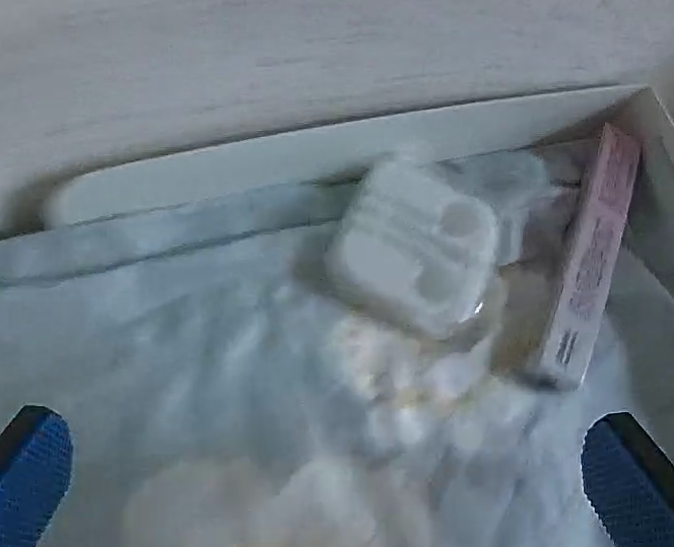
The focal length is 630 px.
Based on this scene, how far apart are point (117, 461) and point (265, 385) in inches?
2.34

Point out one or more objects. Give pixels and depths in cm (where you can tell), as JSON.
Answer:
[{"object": "slim pink box", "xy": [591, 264]}, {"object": "tabletop", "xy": [532, 498], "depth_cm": 22.0}, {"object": "white earphone case", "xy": [416, 259]}]

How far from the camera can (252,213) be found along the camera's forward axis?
243 mm

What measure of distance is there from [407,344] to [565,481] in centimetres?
8.4

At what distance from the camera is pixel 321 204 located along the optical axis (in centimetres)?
25.2

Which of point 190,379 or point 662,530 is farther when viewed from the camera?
point 190,379

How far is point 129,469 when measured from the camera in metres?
0.20

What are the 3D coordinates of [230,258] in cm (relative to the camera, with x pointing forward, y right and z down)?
(23.6, -4.0, -0.6)

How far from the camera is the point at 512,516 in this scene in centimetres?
21.6

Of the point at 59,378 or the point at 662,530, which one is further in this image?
the point at 59,378

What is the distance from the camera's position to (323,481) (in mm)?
209

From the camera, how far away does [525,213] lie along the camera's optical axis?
0.870 ft

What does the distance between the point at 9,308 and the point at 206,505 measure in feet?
0.33

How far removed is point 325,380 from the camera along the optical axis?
22.4 cm

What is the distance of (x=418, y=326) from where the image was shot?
234 millimetres

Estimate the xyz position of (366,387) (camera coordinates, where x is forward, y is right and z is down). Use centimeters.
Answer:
(22.6, 1.1, 4.2)
